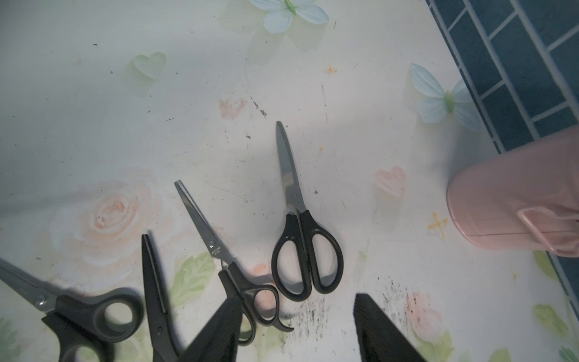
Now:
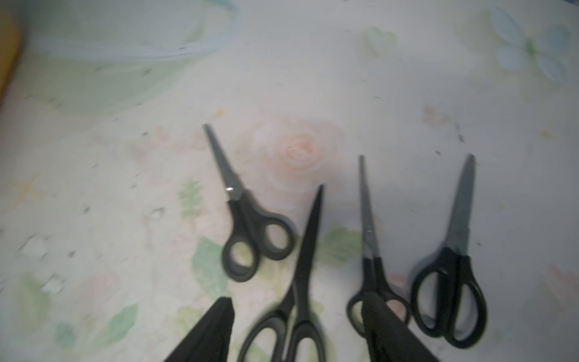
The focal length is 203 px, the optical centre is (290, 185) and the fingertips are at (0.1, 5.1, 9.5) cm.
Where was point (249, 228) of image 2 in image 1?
[82, 327]
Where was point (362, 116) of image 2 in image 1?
[162, 144]
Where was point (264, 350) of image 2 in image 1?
out of view
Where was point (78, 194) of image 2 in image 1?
out of view
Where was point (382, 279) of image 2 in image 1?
[243, 280]
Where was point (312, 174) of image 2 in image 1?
[134, 228]
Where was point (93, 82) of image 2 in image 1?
out of view
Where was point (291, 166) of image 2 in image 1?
[108, 235]
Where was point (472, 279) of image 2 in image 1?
[317, 227]
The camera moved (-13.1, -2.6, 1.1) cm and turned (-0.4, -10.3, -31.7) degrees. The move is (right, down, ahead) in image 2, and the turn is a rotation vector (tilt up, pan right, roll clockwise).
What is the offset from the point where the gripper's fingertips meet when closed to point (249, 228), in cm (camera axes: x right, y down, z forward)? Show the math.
Match in image 1: (82, 327)
Lens distortion: small
Without the rotation = (82, 327) rotated by (0.4, 10.3, 31.7) degrees = (112, 202)
Parallax in x = 112 - 249 = -137 px
Pixels from centre = 112 - 290 = -178 px
Depth = (focal length * move right - pixels from centre * move ahead) / parallax = (203 * (-13.1) - (-178) * 1.1) / (-137) = (-2659.3 - (-195.8)) / (-137) = -2463.5 / (-137) = 18.0 cm
Right of the camera: about -3.6 cm
Down from the camera: about 3.5 cm
Offset = (right, down, depth) - fingertips = (-3.6, 3.5, 18.0) - (0.1, 5.1, 9.5) = (-3.7, -1.6, 8.5) cm
If I closed now, would that point be between the fingertips? no
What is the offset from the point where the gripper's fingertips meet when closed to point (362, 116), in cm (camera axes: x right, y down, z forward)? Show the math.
Match in image 1: (162, 144)
Lens distortion: small
Without the rotation = (162, 144) rotated by (0.4, 10.3, 31.7) degrees = (243, 98)
Parallax in x = 243 - 362 = -119 px
Pixels from centre = 243 - 290 = -47 px
Depth = (focal length * move right - pixels from centre * move ahead) / parallax = (203 * (-13.1) - (-47) * 1.1) / (-119) = (-2659.3 - (-51.7)) / (-119) = -2607.6 / (-119) = 21.9 cm
Right of the camera: about 7.7 cm
Down from the camera: about -7.0 cm
Offset = (right, down, depth) - fingertips = (7.7, -7.0, 21.9) - (0.1, 5.1, 9.5) = (7.6, -12.1, 12.4) cm
If I closed now, would that point be between the fingertips? no
